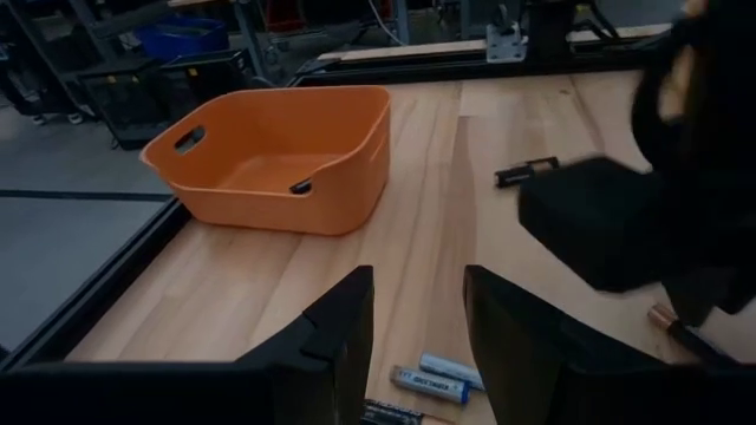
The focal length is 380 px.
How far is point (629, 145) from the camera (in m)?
0.363
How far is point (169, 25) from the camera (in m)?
3.088
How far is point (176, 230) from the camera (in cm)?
36.0
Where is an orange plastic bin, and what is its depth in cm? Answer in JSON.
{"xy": [278, 154], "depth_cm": 43.3}
